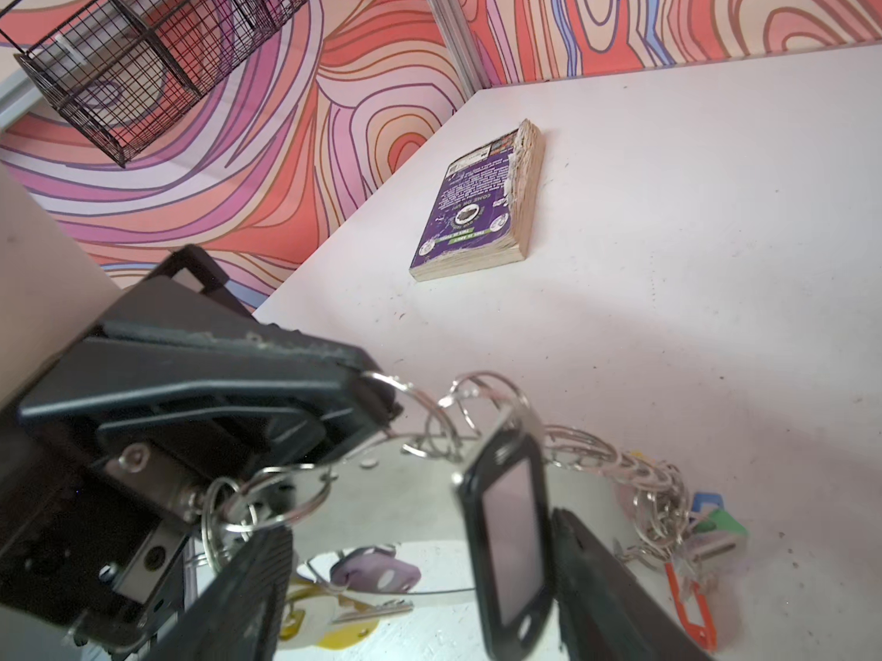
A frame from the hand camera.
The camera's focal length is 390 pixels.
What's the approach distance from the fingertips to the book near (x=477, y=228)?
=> 0.341 m.
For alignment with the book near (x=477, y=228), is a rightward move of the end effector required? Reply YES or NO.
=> YES.
